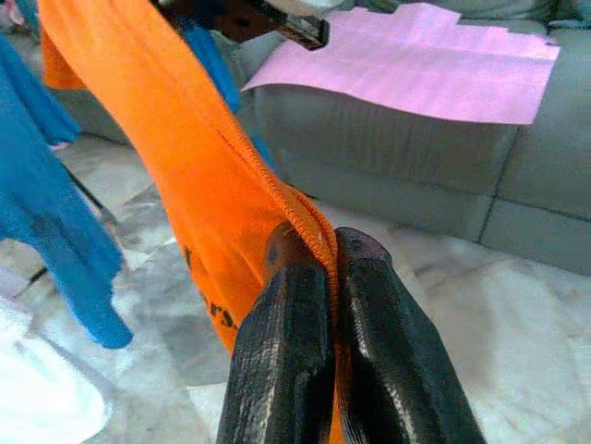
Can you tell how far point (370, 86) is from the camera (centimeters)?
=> Depth: 70.2 cm.
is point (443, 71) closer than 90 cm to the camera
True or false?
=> true
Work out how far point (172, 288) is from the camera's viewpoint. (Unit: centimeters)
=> The camera is 96.9 cm from point (172, 288).
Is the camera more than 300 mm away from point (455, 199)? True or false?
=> true
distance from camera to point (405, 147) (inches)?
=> Around 28.7 in.
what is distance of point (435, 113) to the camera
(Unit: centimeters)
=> Roughly 63.8 cm from the viewpoint.
